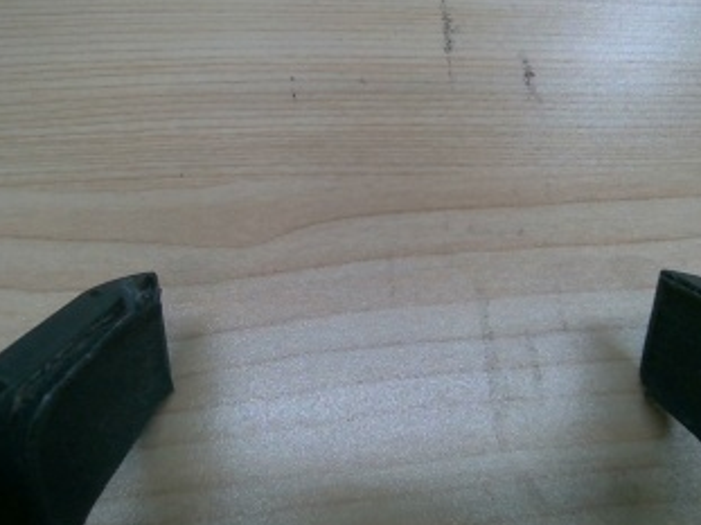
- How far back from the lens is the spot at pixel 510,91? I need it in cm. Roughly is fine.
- Depth: 13 cm.
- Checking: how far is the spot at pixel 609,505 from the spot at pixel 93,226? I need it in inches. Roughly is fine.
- Around 5 in.
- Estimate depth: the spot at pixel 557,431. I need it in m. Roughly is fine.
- Approximately 0.09 m.
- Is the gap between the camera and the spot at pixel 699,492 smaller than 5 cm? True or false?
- false
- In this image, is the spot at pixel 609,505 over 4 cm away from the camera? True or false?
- true
